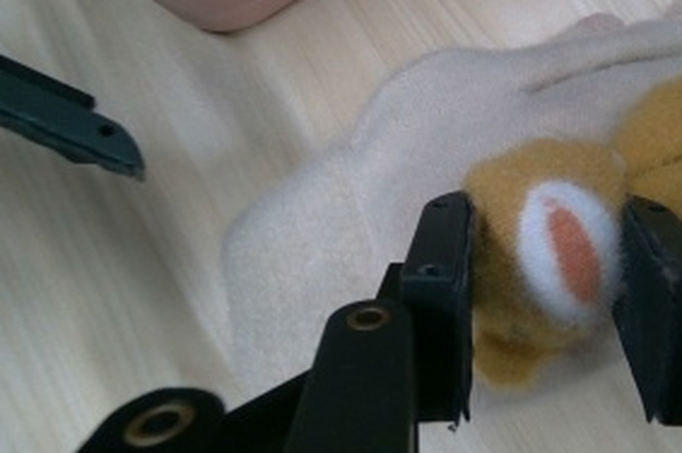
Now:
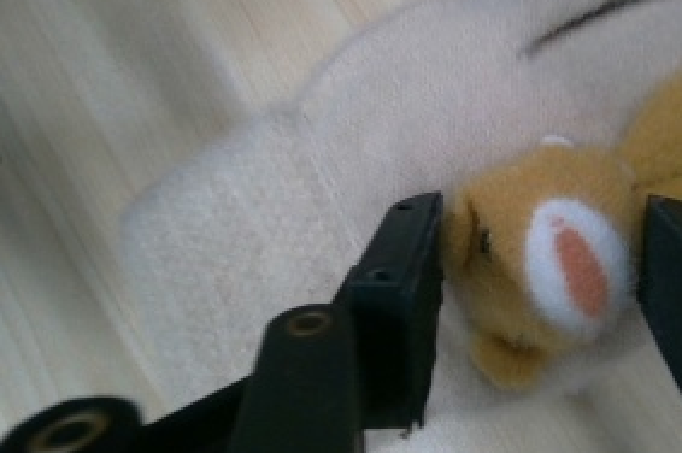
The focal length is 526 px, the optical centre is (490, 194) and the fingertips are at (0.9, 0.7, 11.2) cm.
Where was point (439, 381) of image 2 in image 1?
[475, 377]
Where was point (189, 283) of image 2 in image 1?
[260, 285]
